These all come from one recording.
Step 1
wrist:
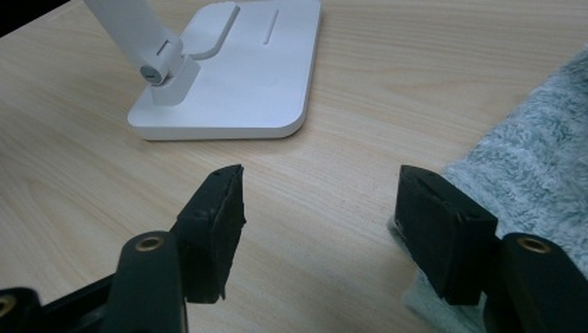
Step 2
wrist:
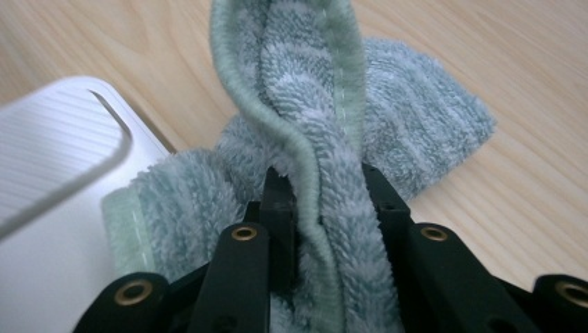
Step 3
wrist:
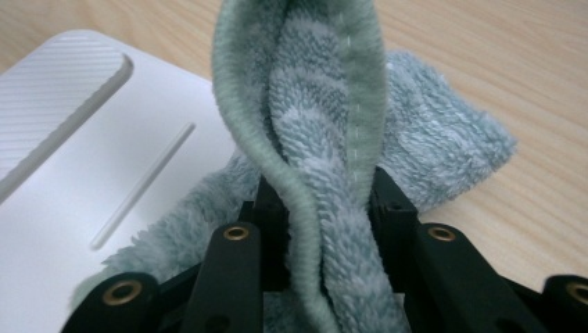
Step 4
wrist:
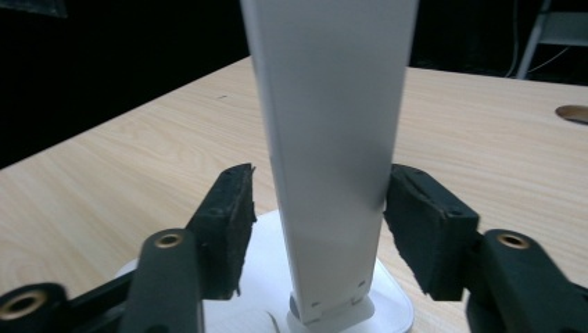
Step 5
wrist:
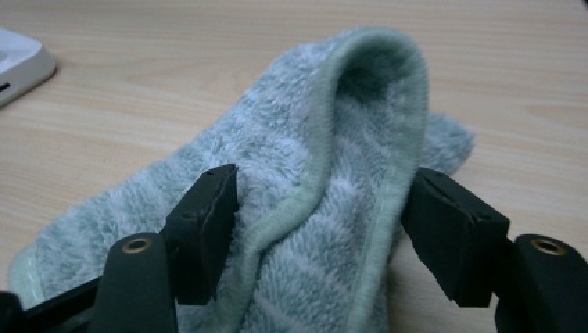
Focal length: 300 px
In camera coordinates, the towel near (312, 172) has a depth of 8.5cm.
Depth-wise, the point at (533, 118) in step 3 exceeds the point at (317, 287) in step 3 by 8.3cm.
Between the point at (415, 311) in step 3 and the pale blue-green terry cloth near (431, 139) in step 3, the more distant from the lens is the pale blue-green terry cloth near (431, 139) in step 3.
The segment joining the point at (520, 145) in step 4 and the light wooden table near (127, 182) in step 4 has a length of 40.5cm.
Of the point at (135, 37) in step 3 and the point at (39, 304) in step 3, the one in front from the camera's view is the point at (39, 304) in step 3.
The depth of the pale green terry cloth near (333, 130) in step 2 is 6.6cm.
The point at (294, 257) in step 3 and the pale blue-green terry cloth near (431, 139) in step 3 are 6.0cm apart.
